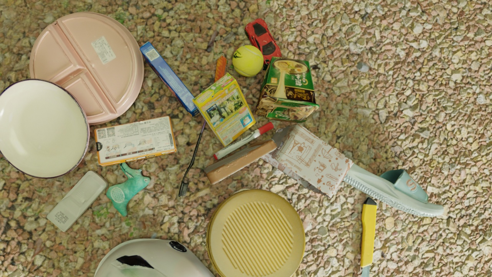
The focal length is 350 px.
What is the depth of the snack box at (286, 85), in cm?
73.1
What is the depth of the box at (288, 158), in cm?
68.0
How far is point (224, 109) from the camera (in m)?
0.684
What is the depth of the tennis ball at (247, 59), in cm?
74.1
